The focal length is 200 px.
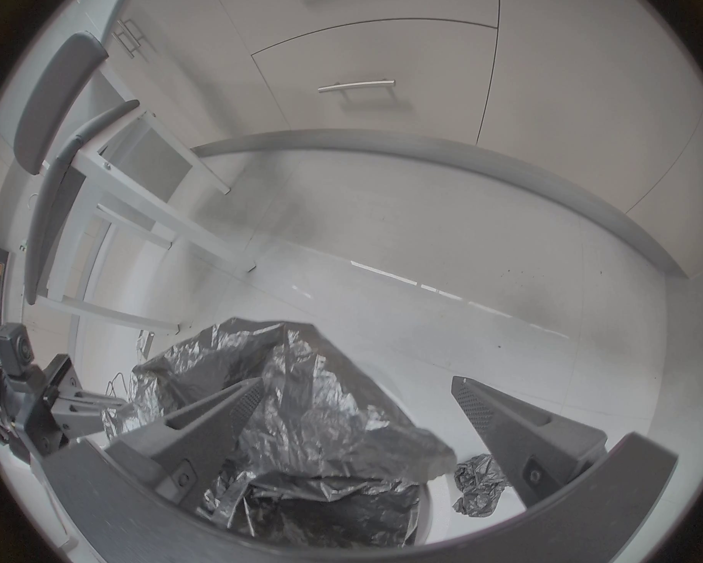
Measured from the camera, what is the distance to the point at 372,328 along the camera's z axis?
0.357 meters

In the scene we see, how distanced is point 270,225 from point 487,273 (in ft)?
1.706

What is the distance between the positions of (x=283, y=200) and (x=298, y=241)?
159 mm

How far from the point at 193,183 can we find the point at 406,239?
0.996 metres

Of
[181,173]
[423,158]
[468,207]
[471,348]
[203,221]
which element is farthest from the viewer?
[181,173]

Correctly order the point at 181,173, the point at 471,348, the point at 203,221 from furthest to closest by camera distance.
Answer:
1. the point at 181,173
2. the point at 203,221
3. the point at 471,348

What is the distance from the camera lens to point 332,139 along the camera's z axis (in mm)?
504

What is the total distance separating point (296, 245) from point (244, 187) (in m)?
0.357

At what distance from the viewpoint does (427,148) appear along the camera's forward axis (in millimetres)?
410

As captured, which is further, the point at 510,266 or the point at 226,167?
the point at 226,167

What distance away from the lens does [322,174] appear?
0.511 meters

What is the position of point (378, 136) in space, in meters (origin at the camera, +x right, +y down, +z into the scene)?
(0.070, -0.368, 0.437)

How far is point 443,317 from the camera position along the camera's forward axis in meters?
0.333

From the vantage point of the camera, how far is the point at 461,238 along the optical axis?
367mm

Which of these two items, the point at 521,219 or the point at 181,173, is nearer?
the point at 521,219

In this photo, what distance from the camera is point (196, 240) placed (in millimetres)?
310

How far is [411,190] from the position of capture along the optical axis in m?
0.429

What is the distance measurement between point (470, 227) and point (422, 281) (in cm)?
16.2

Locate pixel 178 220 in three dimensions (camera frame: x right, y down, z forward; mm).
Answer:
(-292, -102, 261)

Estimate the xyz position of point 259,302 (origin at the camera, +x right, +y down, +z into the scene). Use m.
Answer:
(-0.211, 0.049, 0.431)

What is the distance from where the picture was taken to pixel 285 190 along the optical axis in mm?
527

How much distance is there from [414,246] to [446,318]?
0.152 meters

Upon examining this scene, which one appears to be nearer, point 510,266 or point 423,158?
point 510,266
